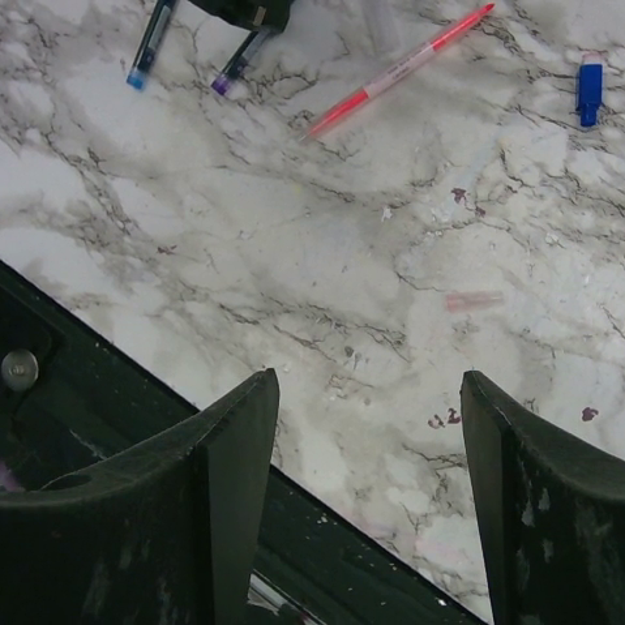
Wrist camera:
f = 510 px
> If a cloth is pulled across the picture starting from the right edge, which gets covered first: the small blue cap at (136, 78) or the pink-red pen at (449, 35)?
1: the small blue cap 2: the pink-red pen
2
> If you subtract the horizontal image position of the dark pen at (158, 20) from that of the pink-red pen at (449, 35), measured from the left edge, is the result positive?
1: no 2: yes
2
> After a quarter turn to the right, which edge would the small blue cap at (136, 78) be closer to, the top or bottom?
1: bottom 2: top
2
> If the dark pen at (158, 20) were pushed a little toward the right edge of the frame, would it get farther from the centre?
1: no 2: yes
1
